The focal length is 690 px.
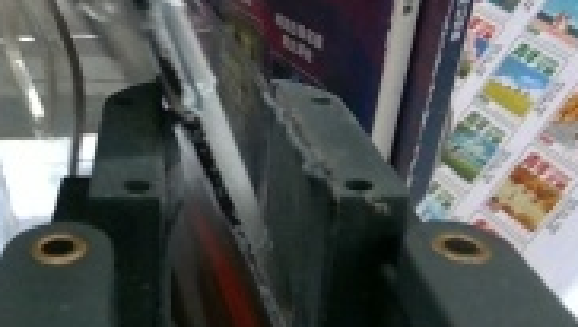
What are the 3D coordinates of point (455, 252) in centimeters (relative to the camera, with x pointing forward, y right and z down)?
(7.6, 1.6, 0.9)

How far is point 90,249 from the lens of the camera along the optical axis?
0.068m

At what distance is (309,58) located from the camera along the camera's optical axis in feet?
0.703

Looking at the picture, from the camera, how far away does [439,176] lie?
34.1 cm

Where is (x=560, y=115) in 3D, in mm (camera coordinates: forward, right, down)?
(309, 110, -21)

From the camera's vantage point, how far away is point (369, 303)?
8.3cm

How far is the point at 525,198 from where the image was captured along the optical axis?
31.5 cm

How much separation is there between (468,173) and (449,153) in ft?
0.042

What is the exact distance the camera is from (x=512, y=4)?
0.327m

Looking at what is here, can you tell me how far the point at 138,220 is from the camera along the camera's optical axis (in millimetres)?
77

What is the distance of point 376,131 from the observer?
19.4 cm
